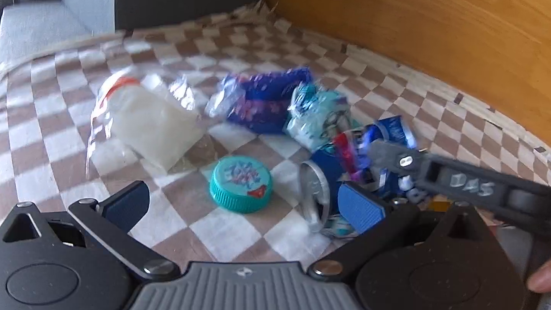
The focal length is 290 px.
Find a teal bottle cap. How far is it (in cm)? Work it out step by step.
Pixel: (240, 184)
Edges: (209, 181), (272, 187)
Size in the image = sqrt((272 - 209)^2 + (187 - 181)^2) = 63 px
Physical size ≈ 4.9 cm
Depth = focal length * physical size / size in the image = 290 * 4.9 / 63 = 22.6 cm
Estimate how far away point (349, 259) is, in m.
0.063
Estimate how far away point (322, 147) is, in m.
0.197
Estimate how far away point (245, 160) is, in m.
0.234
